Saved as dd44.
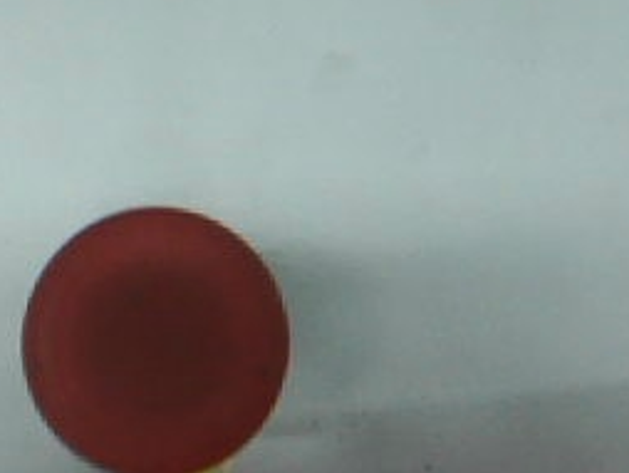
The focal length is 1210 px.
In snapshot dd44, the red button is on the left.
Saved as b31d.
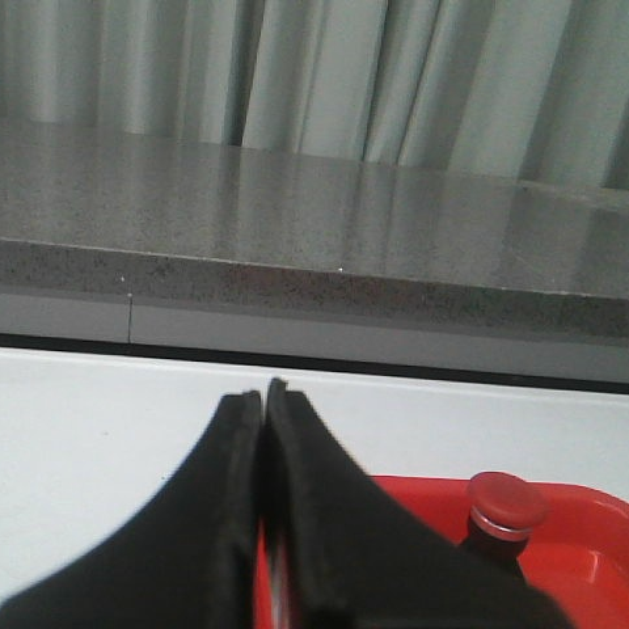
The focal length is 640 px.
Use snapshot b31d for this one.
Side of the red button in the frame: right.
